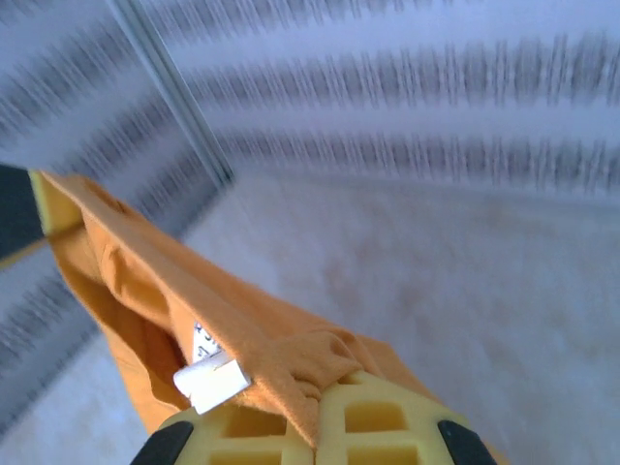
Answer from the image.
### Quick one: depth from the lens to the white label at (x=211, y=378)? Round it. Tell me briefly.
7 cm, roughly.

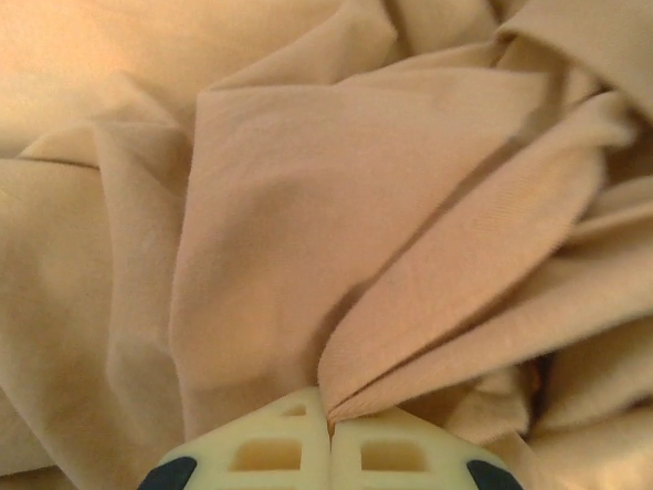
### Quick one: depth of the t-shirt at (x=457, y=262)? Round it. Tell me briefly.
8 cm, roughly.

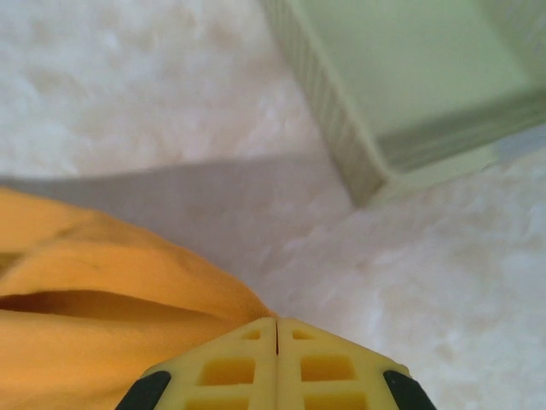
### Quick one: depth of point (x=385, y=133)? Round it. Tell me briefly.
28 cm, roughly.

